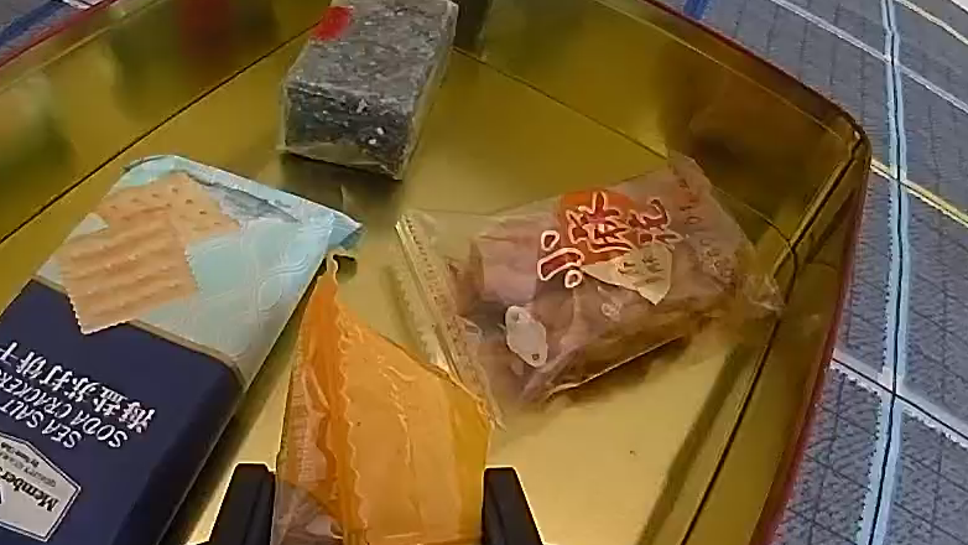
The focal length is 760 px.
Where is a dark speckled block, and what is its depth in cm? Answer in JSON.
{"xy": [368, 76], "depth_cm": 19.6}
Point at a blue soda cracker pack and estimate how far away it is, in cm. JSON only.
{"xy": [72, 406], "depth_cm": 13.9}
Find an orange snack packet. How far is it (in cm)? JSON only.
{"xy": [383, 442], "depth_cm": 10.3}
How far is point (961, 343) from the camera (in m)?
0.196
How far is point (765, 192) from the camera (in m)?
0.208
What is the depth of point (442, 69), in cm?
22.8
